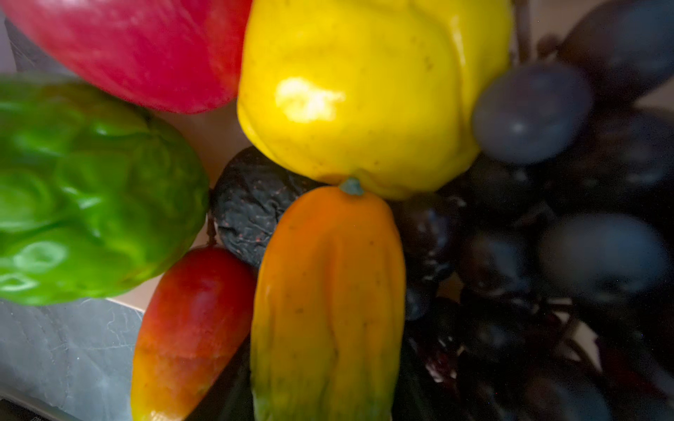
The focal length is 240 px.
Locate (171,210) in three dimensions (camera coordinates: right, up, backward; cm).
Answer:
(-4.9, -0.2, -7.3)

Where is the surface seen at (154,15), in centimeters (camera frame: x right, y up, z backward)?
(-3.4, 3.5, -4.6)

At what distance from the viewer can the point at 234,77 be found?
0.211 feet

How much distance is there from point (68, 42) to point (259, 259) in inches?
2.97

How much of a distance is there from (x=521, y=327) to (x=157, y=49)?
11.3cm

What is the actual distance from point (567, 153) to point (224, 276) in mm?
109

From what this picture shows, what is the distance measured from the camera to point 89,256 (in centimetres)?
5.9

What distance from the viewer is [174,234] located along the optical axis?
7.6 cm

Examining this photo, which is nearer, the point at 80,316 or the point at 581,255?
the point at 581,255

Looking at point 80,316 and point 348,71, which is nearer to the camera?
point 348,71

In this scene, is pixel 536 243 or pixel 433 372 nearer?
pixel 536 243

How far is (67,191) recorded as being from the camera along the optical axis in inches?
2.11

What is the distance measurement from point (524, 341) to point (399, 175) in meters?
0.06

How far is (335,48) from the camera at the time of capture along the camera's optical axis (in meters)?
0.05

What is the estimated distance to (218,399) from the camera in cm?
6.0

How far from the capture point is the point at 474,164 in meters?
0.06

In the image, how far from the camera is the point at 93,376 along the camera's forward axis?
24.9 centimetres
